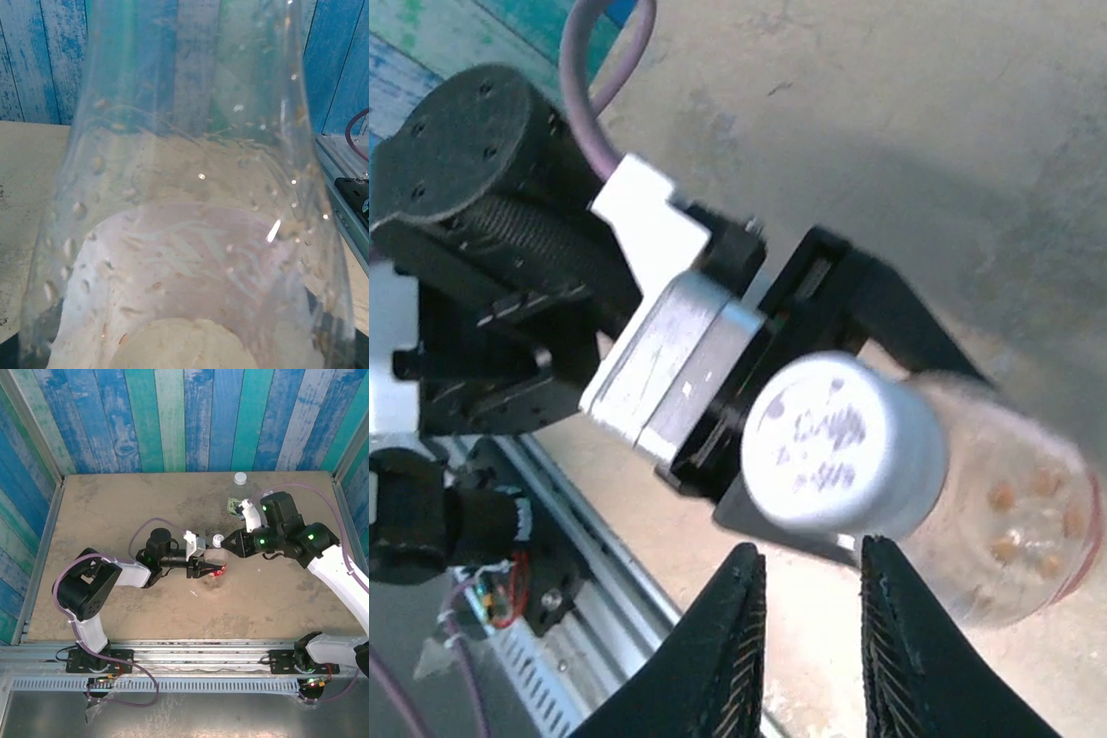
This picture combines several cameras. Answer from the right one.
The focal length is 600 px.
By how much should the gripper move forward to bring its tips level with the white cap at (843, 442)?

8 mm.

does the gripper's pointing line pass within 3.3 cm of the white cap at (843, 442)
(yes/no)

Yes.

